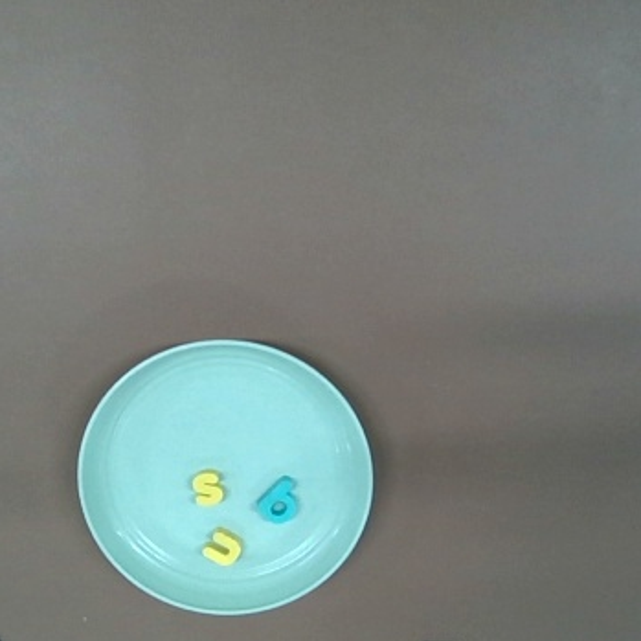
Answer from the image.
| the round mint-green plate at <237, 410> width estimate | 0.197 meters |
